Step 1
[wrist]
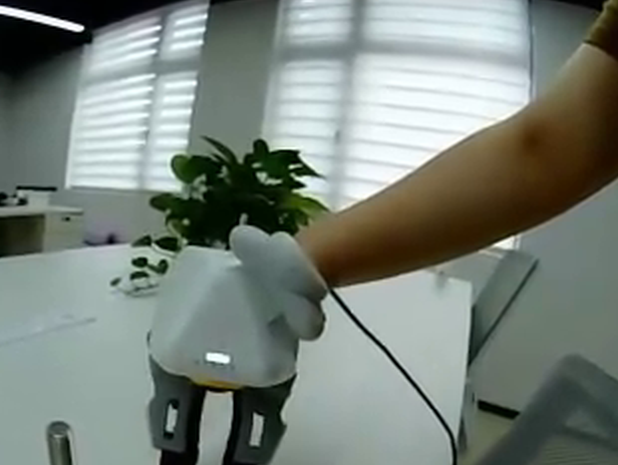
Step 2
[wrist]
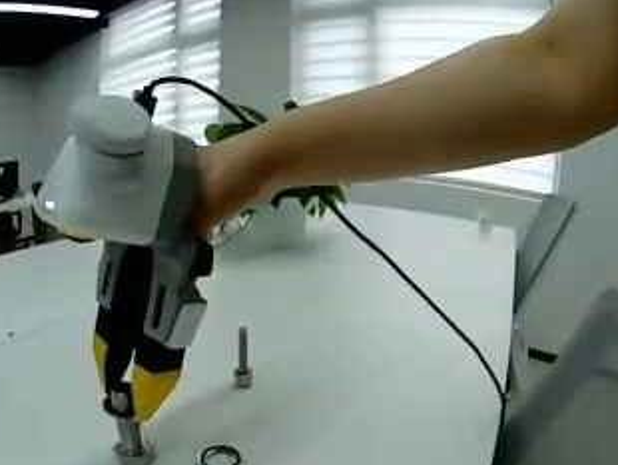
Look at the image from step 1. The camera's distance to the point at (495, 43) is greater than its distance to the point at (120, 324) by 1.55 metres.
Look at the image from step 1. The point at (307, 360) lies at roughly 0.60 metres from the camera.
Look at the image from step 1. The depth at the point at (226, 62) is 2.88 metres.
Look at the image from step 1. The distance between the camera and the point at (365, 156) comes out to 2.50 metres.
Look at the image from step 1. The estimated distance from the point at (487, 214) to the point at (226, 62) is 2.96 metres.
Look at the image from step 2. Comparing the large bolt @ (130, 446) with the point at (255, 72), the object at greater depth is the point at (255, 72).
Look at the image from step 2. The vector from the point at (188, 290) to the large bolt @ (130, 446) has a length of 0.13 metres.
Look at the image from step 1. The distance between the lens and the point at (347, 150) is 2.55 metres.
